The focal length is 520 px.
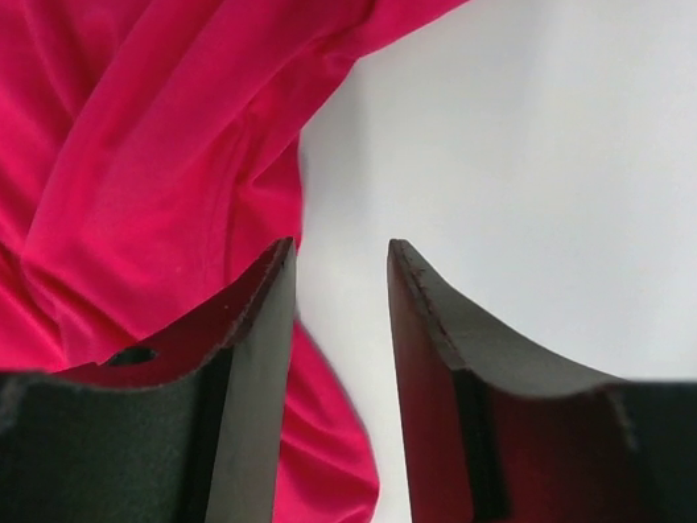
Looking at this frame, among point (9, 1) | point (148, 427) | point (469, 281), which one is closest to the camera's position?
point (148, 427)

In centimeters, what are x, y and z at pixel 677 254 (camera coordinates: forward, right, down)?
(22.9, 15.1, -0.4)

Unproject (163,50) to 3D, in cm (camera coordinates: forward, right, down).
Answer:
(17.3, -6.7, -7.6)

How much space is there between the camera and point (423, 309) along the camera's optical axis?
0.098m

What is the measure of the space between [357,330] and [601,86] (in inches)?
5.95

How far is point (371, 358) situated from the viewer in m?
0.245

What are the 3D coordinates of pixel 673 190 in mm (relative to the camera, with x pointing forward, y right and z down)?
(220, 144, -32)

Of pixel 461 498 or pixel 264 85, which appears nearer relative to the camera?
pixel 461 498

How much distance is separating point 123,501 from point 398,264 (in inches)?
3.47

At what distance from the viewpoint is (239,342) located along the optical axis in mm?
82

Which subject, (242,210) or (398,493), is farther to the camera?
(398,493)

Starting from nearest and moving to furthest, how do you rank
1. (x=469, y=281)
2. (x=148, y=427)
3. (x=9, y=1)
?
(x=148, y=427) → (x=9, y=1) → (x=469, y=281)

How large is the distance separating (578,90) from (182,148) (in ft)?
0.536

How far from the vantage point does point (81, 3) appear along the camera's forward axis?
0.170 m

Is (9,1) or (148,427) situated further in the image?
(9,1)

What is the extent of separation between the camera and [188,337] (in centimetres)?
8.3

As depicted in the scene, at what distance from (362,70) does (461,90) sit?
0.043 meters

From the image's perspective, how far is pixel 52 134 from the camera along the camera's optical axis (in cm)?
18.8

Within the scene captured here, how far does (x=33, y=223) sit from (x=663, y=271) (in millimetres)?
273

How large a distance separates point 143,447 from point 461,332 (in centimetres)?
5.4

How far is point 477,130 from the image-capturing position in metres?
0.213

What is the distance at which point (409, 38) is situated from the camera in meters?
0.201

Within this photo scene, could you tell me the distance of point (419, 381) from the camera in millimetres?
96
